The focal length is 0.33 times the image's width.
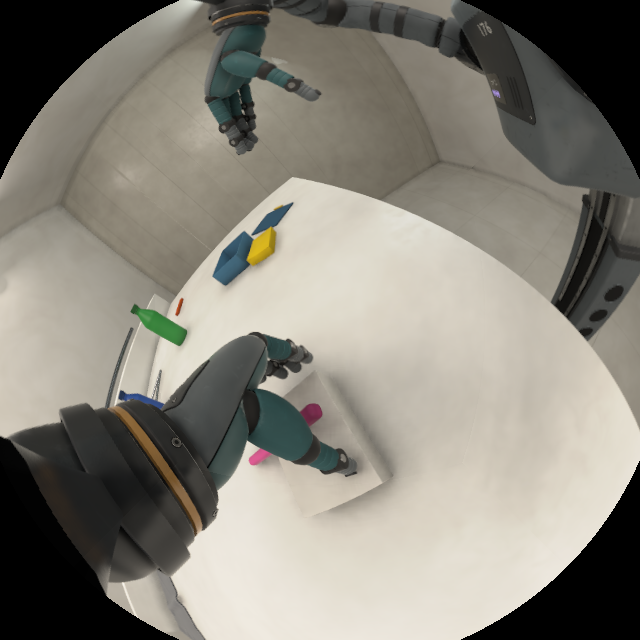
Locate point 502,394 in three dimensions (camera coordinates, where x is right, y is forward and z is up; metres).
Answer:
(0.159, 0.127, -0.065)

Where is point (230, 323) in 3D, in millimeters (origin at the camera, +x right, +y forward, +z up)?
(-207, 458, -8)

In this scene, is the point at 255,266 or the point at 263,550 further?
the point at 255,266

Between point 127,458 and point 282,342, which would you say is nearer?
point 127,458

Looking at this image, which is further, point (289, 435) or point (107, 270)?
point (107, 270)

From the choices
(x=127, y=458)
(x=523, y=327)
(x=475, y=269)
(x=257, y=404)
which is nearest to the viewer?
(x=127, y=458)

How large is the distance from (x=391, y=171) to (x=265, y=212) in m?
1.71

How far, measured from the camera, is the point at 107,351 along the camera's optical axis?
34.29 inches

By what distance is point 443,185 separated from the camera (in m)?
1.51

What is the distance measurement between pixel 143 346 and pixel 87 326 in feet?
2.12

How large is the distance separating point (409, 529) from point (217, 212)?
2.05 m

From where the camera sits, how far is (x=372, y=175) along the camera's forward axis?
1.71m

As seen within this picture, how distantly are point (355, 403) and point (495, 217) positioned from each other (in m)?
1.74

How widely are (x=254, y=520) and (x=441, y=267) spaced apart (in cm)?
41.2

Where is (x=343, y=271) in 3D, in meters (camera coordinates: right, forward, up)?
(0.037, 0.322, 0.076)

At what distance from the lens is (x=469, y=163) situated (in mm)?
1359

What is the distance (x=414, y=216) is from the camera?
29.3cm

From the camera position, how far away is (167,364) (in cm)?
64.3

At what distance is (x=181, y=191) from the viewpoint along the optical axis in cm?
126.5

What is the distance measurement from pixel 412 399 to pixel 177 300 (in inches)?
51.56

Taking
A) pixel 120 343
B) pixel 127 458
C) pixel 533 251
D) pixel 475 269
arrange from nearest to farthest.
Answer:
1. pixel 127 458
2. pixel 475 269
3. pixel 533 251
4. pixel 120 343

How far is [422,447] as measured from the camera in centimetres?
14.7

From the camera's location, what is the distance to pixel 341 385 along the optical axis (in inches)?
8.98
